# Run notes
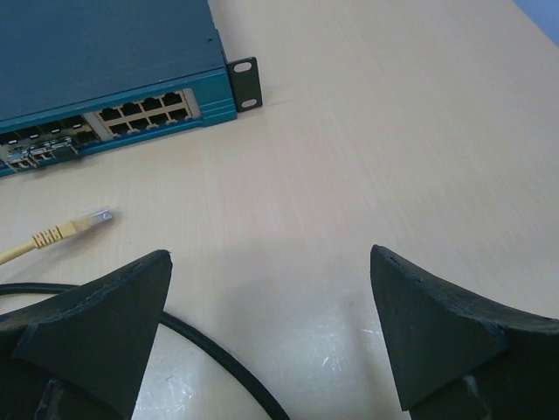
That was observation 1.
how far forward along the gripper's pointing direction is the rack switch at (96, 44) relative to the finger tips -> 16.2 cm
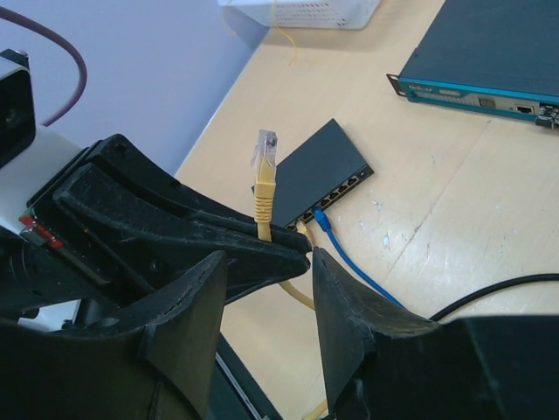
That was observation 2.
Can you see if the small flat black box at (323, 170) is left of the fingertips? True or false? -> False
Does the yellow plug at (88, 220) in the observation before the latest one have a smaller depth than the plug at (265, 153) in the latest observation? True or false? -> False
